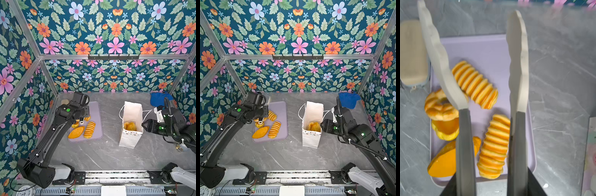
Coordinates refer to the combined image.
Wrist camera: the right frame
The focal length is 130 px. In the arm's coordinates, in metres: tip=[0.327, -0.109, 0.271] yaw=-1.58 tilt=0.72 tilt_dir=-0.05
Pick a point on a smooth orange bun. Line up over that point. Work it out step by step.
Smooth orange bun: pixel (443, 162)
Spot straight below the gripper: (489, 147)
Offset right in the image ≈ -0.103 m
Offset up in the image ≈ -0.028 m
Image right, in the arm's axes = (cos(yaw), sin(yaw)) = (cos(-1.58), sin(-1.58)) = (-0.009, -1.000)
Image up, in the arm's axes = (-sin(yaw), cos(yaw)) = (1.000, -0.009)
Move = offset right · image right + offset up · image up = -0.103 · (-0.009, -1.000) + (-0.028) · (1.000, -0.009) = (-0.027, 0.103) m
Target = tip + move = (0.327, -0.109) + (-0.027, 0.103) = (0.300, -0.006) m
Distance to move = √((-0.027)² + 0.103²) = 0.106 m
Lined up to begin with (within 0.02 m)? 0.106 ≥ 0.02, so no
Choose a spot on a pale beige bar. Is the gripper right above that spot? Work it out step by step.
Pale beige bar: pixel (412, 52)
Spot straight below the gripper: (489, 147)
Offset right in the image ≈ -0.203 m
Offset up in the image ≈ 0.224 m
Image right, in the arm's axes = (cos(yaw), sin(yaw)) = (cos(-1.58), sin(-1.58)) = (-0.009, -1.000)
Image up, in the arm's axes = (-sin(yaw), cos(yaw)) = (1.000, -0.009)
Move = offset right · image right + offset up · image up = -0.203 · (-0.009, -1.000) + 0.224 · (1.000, -0.009) = (0.226, 0.201) m
Target = tip + move = (0.327, -0.109) + (0.226, 0.201) = (0.553, 0.092) m
Distance to move = √(0.226² + 0.201²) = 0.302 m
Lined up (within 0.02 m)? 0.302 ≥ 0.02, so no
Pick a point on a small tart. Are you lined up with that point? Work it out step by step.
Small tart: pixel (446, 131)
Spot straight below the gripper: (489, 147)
Offset right in the image ≈ -0.094 m
Offset up in the image ≈ 0.034 m
Image right, in the arm's axes = (cos(yaw), sin(yaw)) = (cos(-1.58), sin(-1.58)) = (-0.009, -1.000)
Image up, in the arm's axes = (-sin(yaw), cos(yaw)) = (1.000, -0.009)
Move = offset right · image right + offset up · image up = -0.094 · (-0.009, -1.000) + 0.034 · (1.000, -0.009) = (0.035, 0.094) m
Target = tip + move = (0.327, -0.109) + (0.035, 0.094) = (0.362, -0.015) m
Distance to move = √(0.035² + 0.094²) = 0.100 m
Lined up (within 0.02 m)? 0.100 ≥ 0.02, so no
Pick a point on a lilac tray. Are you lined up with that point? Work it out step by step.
Lilac tray: pixel (488, 49)
Spot straight below the gripper: (489, 147)
Offset right in the image ≈ -0.004 m
Offset up in the image ≈ 0.265 m
Image right, in the arm's axes = (cos(yaw), sin(yaw)) = (cos(-1.58), sin(-1.58)) = (-0.009, -1.000)
Image up, in the arm's axes = (-sin(yaw), cos(yaw)) = (1.000, -0.009)
Move = offset right · image right + offset up · image up = -0.004 · (-0.009, -1.000) + 0.265 · (1.000, -0.009) = (0.265, 0.002) m
Target = tip + move = (0.327, -0.109) + (0.265, 0.002) = (0.592, -0.107) m
Distance to move = √(0.265² + 0.002²) = 0.265 m
Lined up (within 0.02 m)? 0.265 ≥ 0.02, so no
